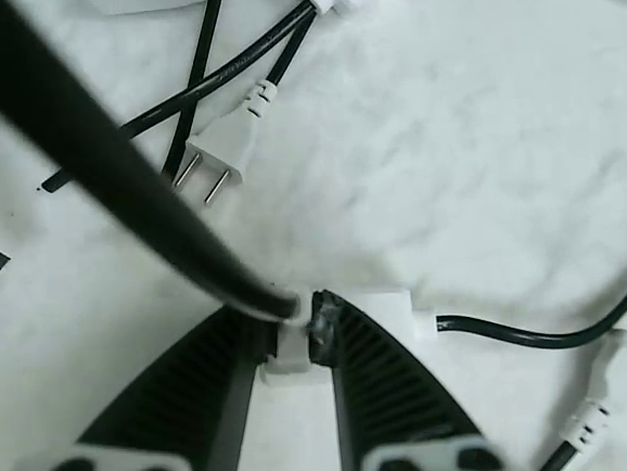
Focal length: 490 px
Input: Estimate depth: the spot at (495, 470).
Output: about 7.6 centimeters
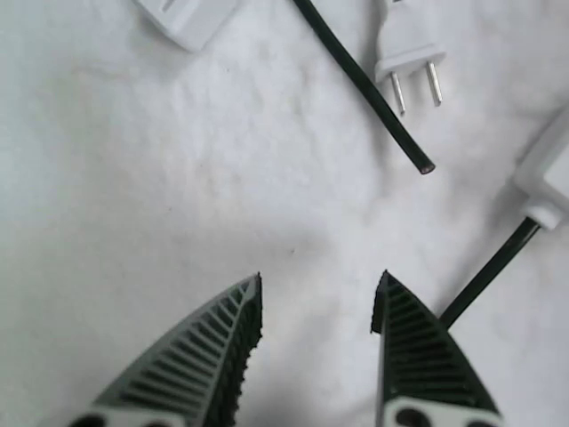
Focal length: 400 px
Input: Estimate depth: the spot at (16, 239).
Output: about 18.4 centimeters
